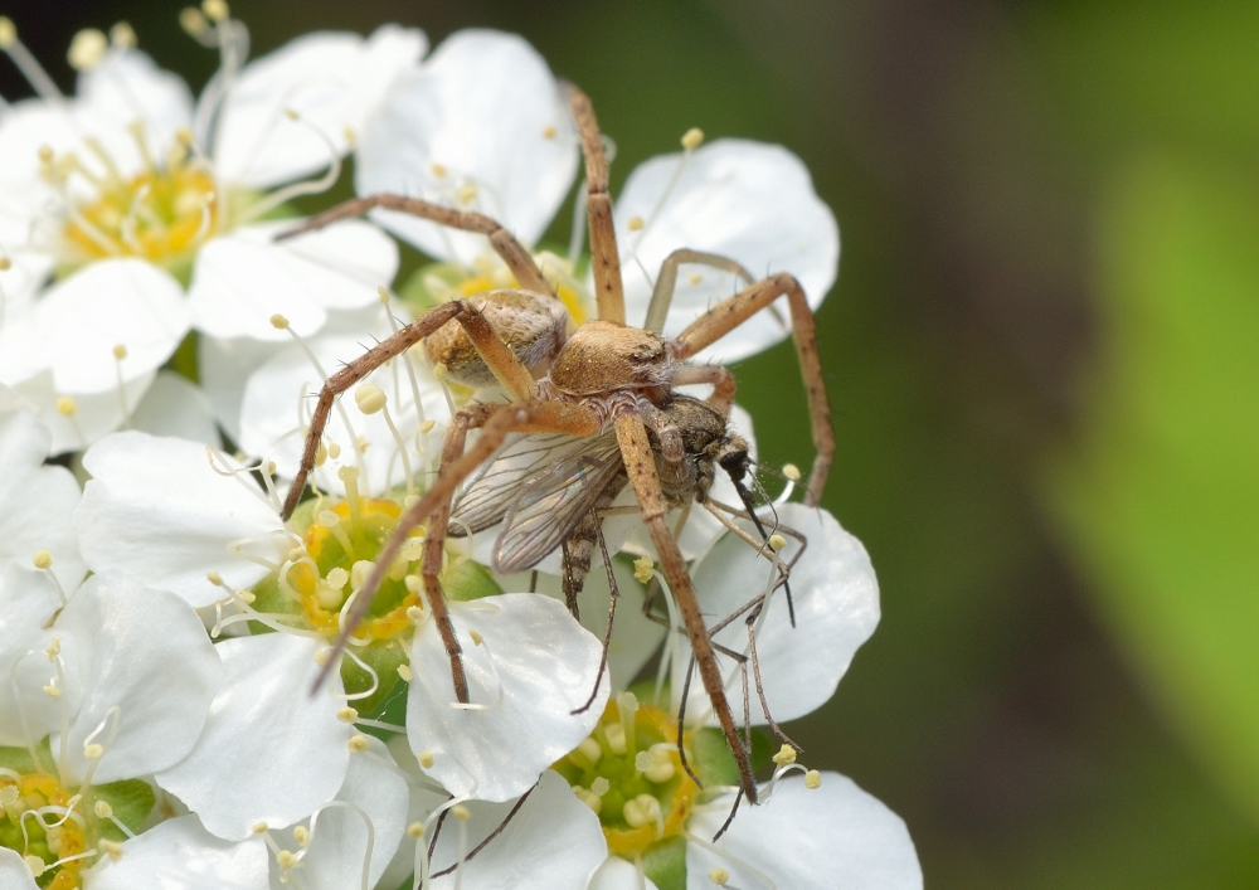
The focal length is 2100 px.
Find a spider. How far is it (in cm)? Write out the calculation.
Pixel: (569, 388)
Opposite edges: (327, 212), (811, 504)
Apparent size = √((811 - 327)² + (504 - 212)²) = 565 px
Physical size ≈ 1.1 cm
Distance from the camera = focal length × physical size / apparent size = 2100 × 1.1 / 565 = 4.1 cm
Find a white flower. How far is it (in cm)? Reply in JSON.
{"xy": [446, 734], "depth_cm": 3.8}
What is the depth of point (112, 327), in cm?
4.3
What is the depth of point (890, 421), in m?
0.061
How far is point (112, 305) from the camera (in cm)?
4.4
